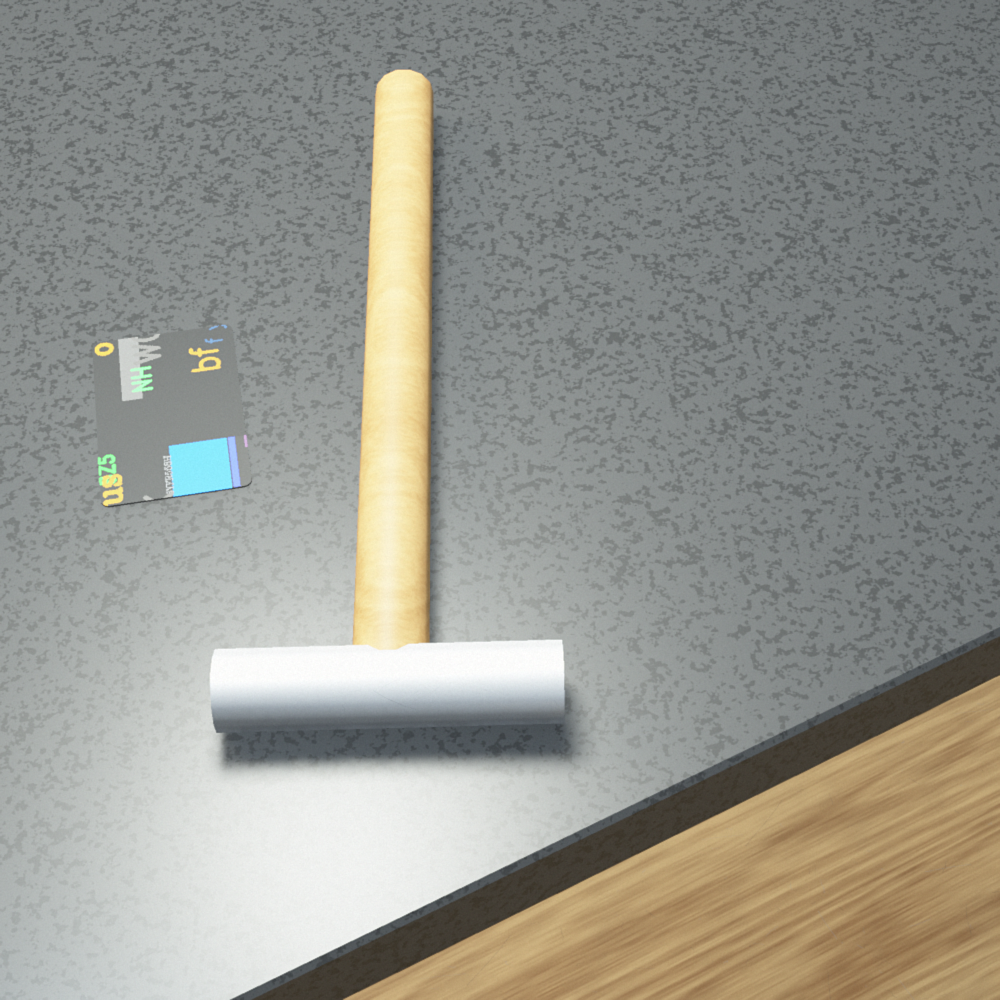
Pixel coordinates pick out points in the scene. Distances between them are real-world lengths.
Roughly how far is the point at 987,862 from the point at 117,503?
113.1 cm

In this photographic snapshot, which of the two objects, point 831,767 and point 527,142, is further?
point 831,767

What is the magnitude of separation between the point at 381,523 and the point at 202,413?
107 millimetres

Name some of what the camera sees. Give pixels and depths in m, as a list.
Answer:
- hammer (393, 509): 0.626 m

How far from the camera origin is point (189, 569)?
2.113ft

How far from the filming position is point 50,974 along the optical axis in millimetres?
543

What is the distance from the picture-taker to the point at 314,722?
1.915ft

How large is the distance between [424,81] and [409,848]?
362mm

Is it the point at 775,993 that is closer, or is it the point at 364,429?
the point at 364,429

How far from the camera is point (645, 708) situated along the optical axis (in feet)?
1.973

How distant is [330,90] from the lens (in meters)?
0.826

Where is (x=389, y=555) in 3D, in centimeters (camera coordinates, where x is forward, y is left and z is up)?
(61.3, 3.6, -1.8)

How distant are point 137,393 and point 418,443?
0.120m

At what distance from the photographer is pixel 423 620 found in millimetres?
603

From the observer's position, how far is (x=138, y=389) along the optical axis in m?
0.702

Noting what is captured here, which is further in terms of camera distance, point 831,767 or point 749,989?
point 831,767

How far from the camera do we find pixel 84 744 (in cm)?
59.6

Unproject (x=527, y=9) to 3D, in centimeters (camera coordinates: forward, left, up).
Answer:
(86.4, -1.3, 22.7)
